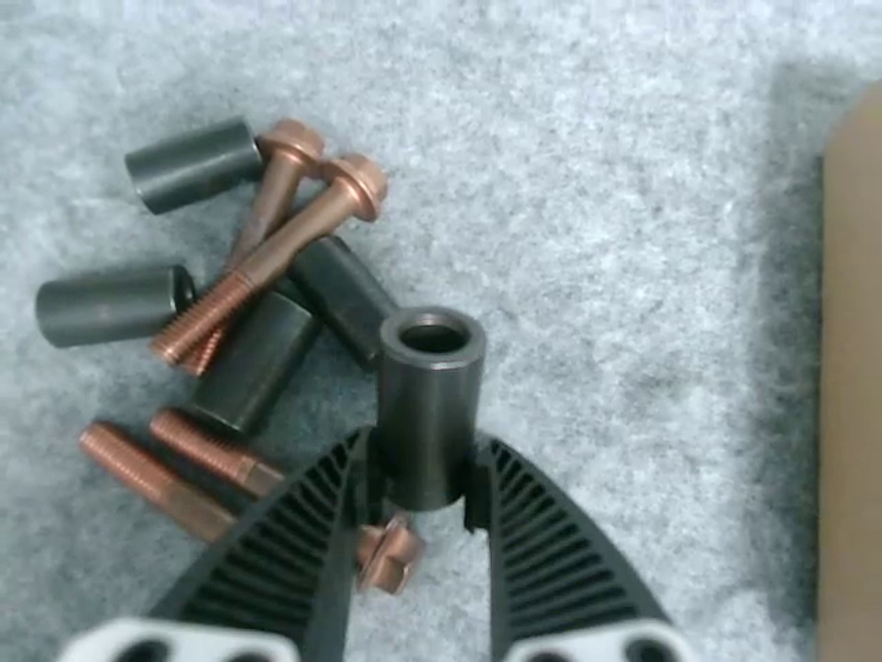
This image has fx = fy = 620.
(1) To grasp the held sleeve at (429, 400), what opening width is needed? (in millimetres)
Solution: roughly 18 millimetres
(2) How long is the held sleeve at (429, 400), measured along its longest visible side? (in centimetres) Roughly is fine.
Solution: roughly 4 centimetres
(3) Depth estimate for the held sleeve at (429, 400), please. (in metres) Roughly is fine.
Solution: roughly 0.11 metres
